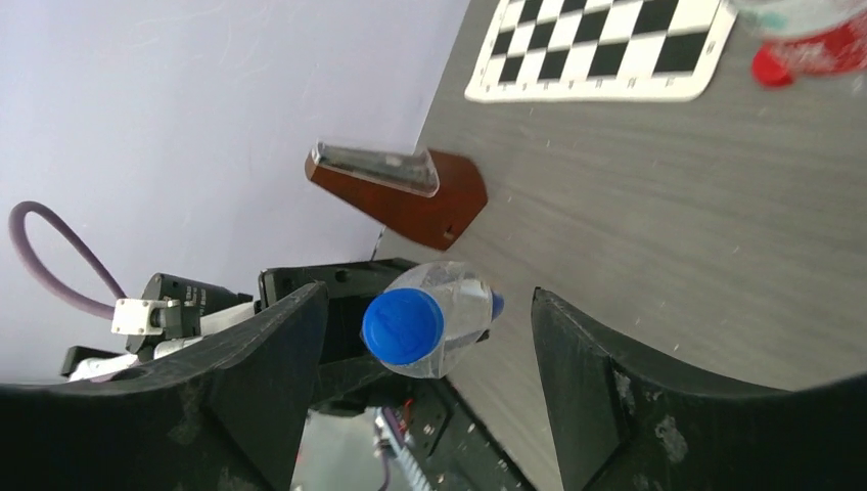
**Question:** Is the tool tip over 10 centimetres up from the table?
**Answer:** yep

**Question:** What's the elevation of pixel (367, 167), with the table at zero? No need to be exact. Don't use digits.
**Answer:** fourteen centimetres

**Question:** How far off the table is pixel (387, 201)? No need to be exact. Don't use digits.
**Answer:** eleven centimetres

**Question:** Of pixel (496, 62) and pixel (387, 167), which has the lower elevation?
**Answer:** pixel (496, 62)

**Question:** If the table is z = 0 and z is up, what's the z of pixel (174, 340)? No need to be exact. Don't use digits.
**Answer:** thirty centimetres

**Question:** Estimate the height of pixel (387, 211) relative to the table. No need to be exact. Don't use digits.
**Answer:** ten centimetres

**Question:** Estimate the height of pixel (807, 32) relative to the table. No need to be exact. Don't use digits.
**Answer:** nine centimetres

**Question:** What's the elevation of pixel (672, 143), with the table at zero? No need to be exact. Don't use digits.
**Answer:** zero centimetres

